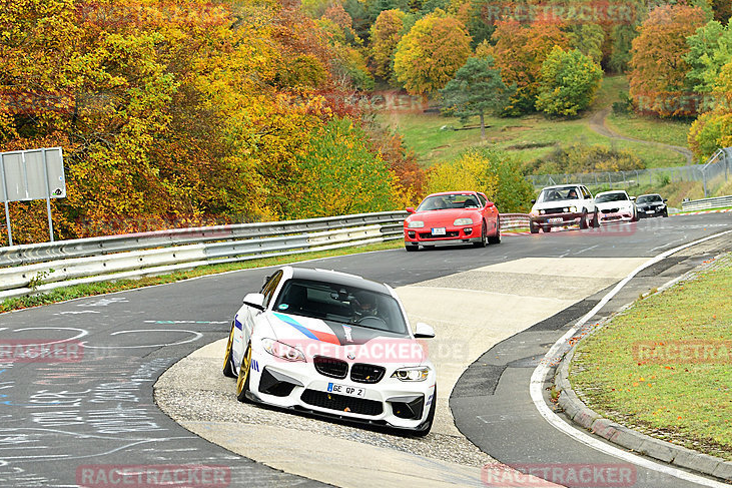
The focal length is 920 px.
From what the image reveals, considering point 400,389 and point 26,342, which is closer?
point 400,389

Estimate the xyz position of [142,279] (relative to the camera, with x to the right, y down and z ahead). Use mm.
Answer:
(-5114, 803, 21048)

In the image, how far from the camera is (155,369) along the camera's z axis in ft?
36.1

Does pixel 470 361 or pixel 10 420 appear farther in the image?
pixel 470 361

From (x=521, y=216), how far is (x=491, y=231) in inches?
1142

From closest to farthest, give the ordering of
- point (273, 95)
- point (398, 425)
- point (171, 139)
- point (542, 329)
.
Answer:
point (398, 425) → point (542, 329) → point (171, 139) → point (273, 95)

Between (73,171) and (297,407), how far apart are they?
20.9 meters

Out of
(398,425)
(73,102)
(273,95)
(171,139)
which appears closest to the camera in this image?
(398,425)

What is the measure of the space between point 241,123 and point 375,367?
3092 centimetres

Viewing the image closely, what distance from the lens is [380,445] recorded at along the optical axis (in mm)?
8152

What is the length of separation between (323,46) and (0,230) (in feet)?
139

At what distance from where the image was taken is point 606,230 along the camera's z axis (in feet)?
108

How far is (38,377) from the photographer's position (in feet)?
33.8

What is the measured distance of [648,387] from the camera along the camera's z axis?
10155mm

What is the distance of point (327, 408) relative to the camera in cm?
861

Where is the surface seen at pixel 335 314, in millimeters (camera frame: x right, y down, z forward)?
(-318, 743, 9724)

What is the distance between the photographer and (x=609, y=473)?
748 centimetres

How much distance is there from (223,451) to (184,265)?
1632cm

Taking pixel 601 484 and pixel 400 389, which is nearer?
pixel 601 484

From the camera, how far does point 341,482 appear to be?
647 cm

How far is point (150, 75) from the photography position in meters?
30.8

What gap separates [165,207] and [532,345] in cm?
2071

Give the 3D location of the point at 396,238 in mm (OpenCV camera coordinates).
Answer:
(1142, -190, 34870)
